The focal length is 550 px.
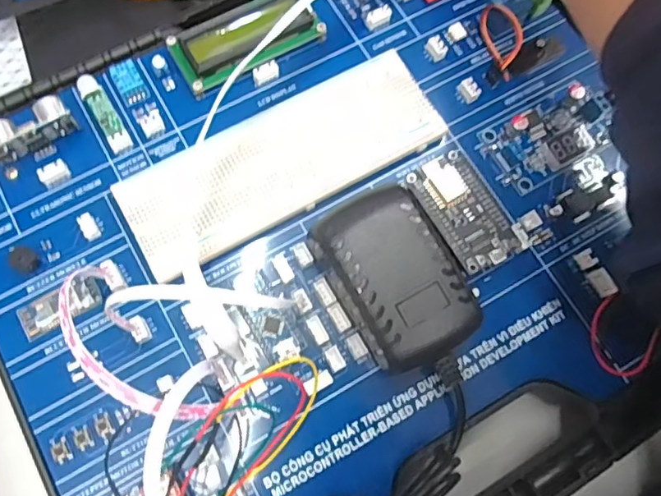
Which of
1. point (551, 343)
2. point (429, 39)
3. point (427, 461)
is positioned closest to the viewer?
point (427, 461)

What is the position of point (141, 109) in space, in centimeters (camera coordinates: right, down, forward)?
(-10.0, -7.3, 28.1)

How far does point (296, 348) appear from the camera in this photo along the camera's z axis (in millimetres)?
246

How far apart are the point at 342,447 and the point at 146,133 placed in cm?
18.3

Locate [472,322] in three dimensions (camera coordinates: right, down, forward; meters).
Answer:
(0.060, 0.032, 0.241)

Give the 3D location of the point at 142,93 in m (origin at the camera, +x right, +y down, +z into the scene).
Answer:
(-0.100, -0.082, 0.282)

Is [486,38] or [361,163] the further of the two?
[486,38]

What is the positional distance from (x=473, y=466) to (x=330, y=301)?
113 millimetres

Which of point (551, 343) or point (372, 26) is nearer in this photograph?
point (551, 343)

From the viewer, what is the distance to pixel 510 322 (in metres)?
0.274

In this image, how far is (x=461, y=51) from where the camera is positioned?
1.020 feet

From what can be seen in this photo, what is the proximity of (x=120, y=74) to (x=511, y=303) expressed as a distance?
0.232 meters

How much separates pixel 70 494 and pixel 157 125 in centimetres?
18.0

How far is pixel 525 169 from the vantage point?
293 mm

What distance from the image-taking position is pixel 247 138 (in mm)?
275

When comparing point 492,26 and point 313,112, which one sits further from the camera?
point 492,26

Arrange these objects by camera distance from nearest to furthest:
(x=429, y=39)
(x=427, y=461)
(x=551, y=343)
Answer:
(x=427, y=461) < (x=551, y=343) < (x=429, y=39)

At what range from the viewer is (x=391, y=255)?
0.239m

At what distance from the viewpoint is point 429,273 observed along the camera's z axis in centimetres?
23.9

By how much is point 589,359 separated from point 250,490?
17.0cm

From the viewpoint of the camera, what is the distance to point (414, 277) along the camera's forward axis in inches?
9.36

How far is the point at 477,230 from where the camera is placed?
0.269 meters

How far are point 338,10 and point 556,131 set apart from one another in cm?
13.7
